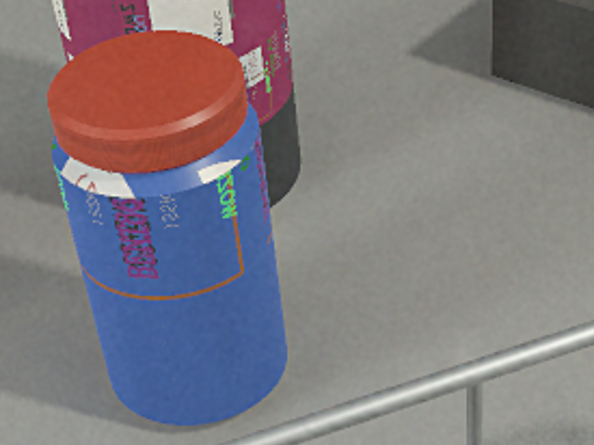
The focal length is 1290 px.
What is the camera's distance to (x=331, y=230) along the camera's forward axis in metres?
0.51

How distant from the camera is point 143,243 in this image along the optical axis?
38.0 centimetres

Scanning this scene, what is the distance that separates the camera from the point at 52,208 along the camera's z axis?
1.780 feet

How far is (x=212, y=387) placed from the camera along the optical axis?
41.8 centimetres

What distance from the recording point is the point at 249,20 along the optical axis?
478 mm

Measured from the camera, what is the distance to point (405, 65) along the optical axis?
60.7cm

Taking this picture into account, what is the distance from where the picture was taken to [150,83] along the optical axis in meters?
0.38

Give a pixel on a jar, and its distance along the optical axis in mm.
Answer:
(171,223), 376 mm
